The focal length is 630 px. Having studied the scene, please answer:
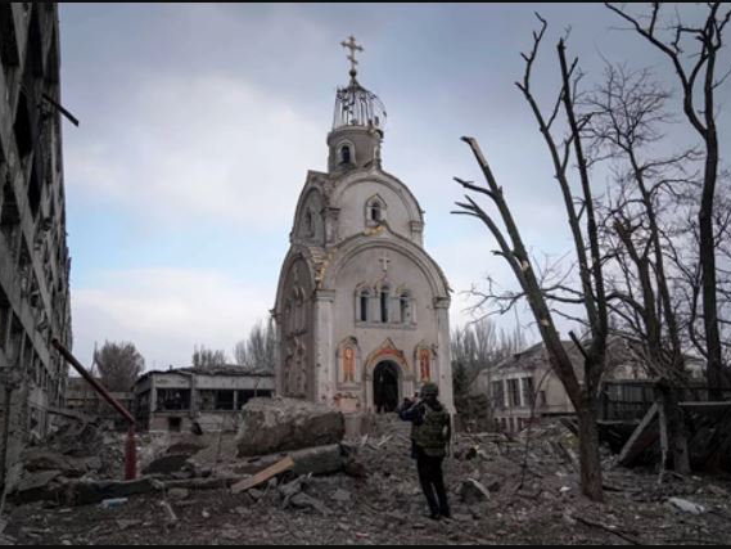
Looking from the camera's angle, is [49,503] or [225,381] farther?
[225,381]

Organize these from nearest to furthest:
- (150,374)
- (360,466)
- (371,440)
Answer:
(360,466) < (371,440) < (150,374)

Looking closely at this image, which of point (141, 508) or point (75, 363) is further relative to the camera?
point (75, 363)

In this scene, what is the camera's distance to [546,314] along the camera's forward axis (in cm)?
1129

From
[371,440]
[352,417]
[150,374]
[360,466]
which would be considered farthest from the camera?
[150,374]

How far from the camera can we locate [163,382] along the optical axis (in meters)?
38.5

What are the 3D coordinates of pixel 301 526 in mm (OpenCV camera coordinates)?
(-832, 3268, 8195)

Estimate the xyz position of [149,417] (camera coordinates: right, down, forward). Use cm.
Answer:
(-1301, 860, 3822)

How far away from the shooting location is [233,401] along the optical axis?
40207 millimetres

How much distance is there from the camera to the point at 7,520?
8053mm

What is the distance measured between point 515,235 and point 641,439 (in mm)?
5321

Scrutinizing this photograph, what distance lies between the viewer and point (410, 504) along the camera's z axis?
32.0 feet

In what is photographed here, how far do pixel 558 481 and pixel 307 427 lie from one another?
477 centimetres

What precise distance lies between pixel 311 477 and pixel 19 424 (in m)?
4.58

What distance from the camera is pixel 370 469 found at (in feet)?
41.2

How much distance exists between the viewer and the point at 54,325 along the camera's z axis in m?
28.3

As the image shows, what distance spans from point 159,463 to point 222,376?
27.9 metres

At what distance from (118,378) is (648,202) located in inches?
2229

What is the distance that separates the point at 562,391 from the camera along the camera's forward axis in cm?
4418

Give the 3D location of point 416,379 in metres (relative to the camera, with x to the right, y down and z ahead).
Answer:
(2.09, 4.27, 25.55)

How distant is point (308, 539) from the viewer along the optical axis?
25.0 ft

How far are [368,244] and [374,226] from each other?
1.50 m

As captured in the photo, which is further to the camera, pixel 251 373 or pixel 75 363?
pixel 251 373
